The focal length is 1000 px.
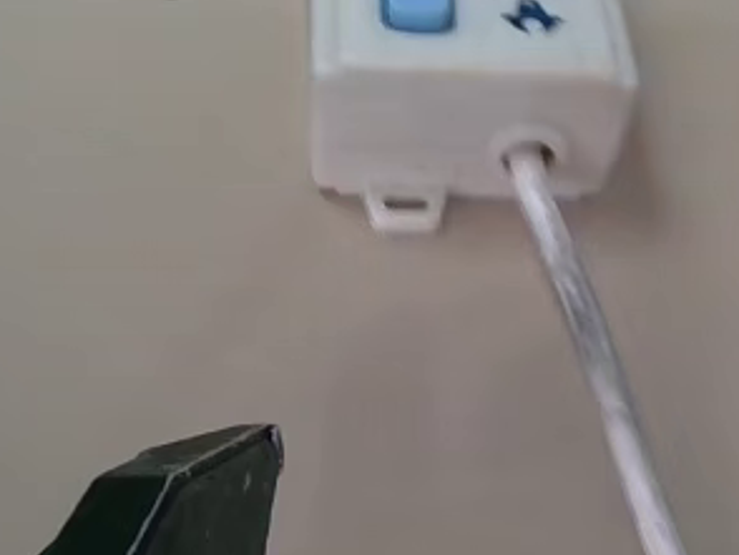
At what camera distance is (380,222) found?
19.8cm

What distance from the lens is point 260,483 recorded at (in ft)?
0.317

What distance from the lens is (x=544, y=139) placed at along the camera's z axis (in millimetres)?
187

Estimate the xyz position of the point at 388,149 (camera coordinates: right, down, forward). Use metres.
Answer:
(0.004, -0.024, 0.188)

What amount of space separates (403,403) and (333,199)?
49 mm

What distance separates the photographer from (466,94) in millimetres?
179

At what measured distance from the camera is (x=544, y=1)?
0.186 metres

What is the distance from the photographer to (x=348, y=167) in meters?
0.191

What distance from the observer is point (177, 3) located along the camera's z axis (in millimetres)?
229

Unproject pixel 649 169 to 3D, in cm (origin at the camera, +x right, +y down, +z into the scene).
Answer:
(6.1, -2.4, 21.3)

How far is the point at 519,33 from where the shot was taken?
7.12 inches

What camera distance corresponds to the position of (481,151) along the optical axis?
0.621 ft

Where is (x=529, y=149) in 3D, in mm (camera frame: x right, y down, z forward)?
(31, -24, 189)
